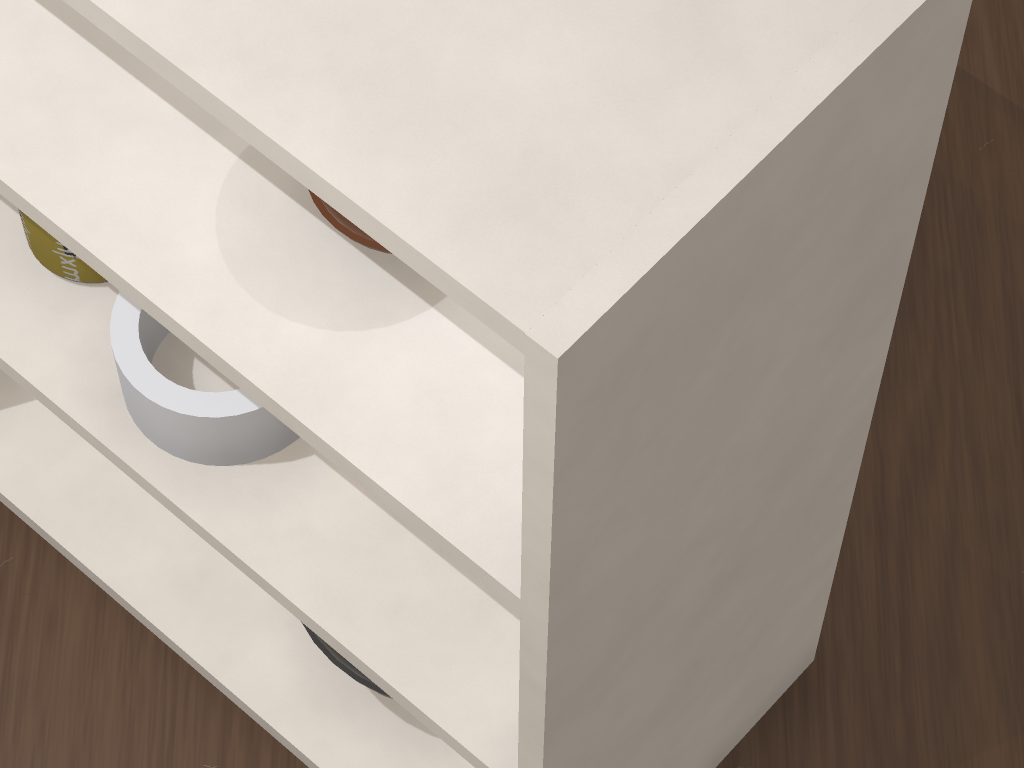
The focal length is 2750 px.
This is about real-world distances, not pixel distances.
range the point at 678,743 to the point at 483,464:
0.33 metres.
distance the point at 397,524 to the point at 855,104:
0.42 metres.
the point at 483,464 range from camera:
1.10 metres.
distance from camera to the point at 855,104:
0.97 metres.
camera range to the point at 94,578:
1.53 metres.
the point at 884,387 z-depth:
1.60 metres.
